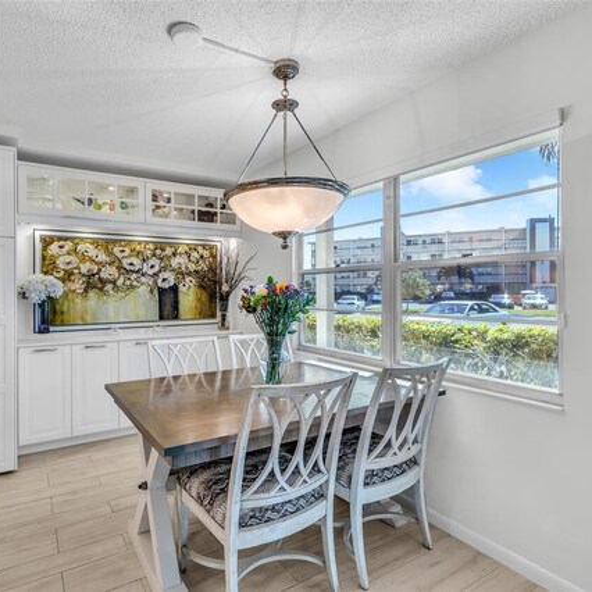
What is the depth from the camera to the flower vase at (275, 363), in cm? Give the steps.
Opposite edges: (275, 335), (275, 384)
Actual span across the view ≈ 27.1 cm
Apparent span = 384 - 335 = 49 px
Focal length ≈ 400 px
Depth = focal length · actual span / apparent span = 400 · 27.1 / 49 = 221.2 cm
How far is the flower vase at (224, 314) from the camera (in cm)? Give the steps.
Opposite edges: (223, 294), (223, 330)
Actual span across the view ≈ 38.6 cm
Apparent span = 330 - 294 = 36 px
Depth = focal length · actual span / apparent span = 400 · 38.6 / 36 = 428.9 cm
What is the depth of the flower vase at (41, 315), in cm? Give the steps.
Opposite edges: (41, 301), (41, 334)
Actual span across the view ≈ 29.3 cm
Apparent span = 334 - 301 = 33 px
Depth = focal length · actual span / apparent span = 400 · 29.3 / 33 = 355.2 cm
